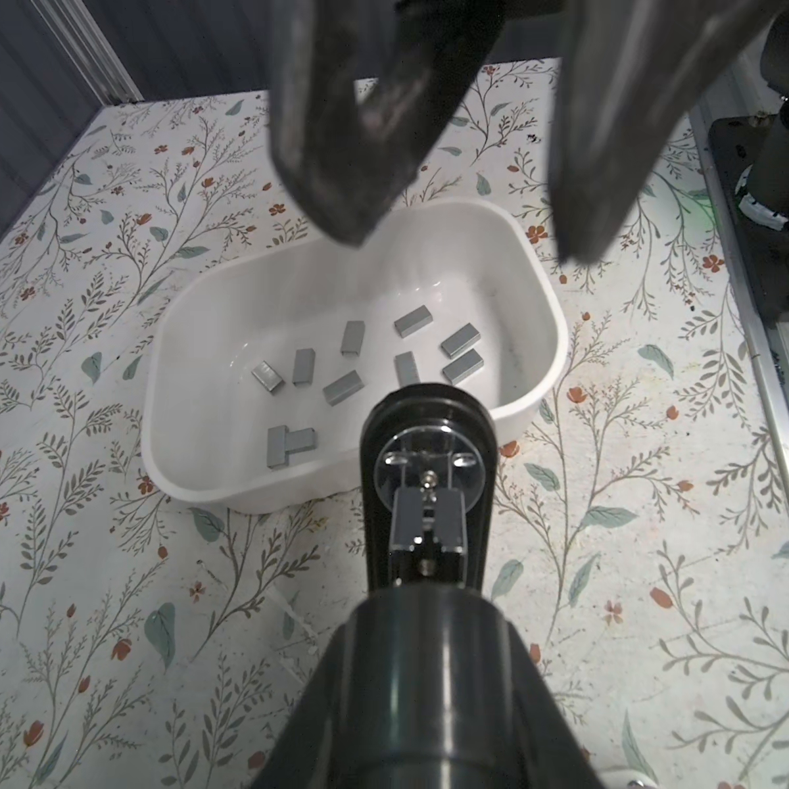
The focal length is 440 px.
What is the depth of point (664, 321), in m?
0.308
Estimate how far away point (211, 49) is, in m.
0.595
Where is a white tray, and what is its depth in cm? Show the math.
Pixel: (173, 437)
Edges: (143, 416), (557, 295)
Size in the image = sqrt((557 - 143)^2 + (416 - 295)^2) = 431 px
Physical size ≈ 24.7 cm
Distance from the camera = focal length * physical size / size in the image = 440 * 24.7 / 431 = 25.2 cm
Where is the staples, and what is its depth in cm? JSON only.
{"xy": [341, 387], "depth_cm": 31.6}
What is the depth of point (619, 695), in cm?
21.5
